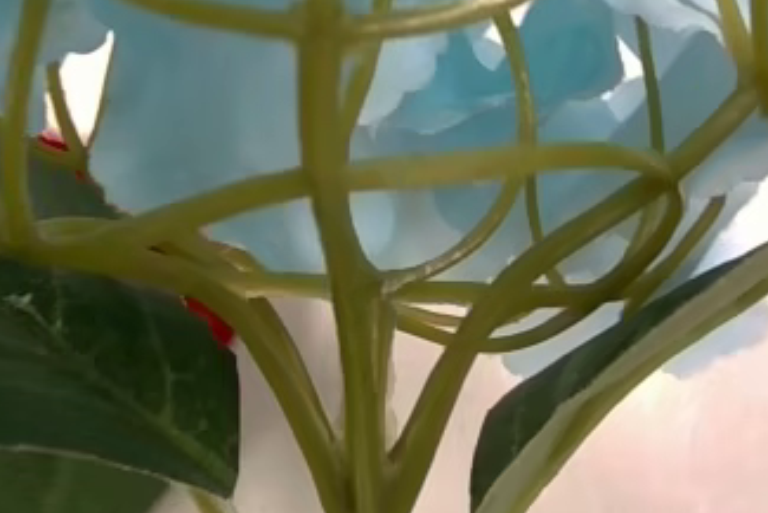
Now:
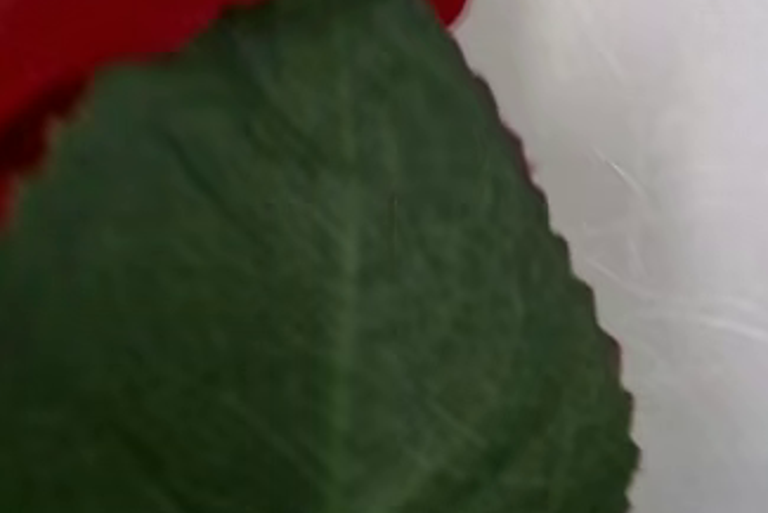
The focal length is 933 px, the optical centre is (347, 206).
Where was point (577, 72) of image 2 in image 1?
[324, 335]
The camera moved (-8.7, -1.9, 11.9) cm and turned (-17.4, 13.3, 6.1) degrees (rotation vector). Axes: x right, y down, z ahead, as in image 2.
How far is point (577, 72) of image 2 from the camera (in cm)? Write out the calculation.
In image 1: (324, 335)
Lens distortion: small
Corrected for the turn = (324, 335) rotated by (17.4, -13.3, -6.1) degrees = (99, 62)
Parallax in x = 99 - 577 = -478 px
Pixels from centre = 99 - 347 = -248 px
Depth = (focal length * move right - pixels from centre * move ahead) / parallax = (933 * (-8.7) - (-248) * 11.9) / (-478) = (-8117.1 - (-2951.2)) / (-478) = -5165.9 / (-478) = 10.8 cm
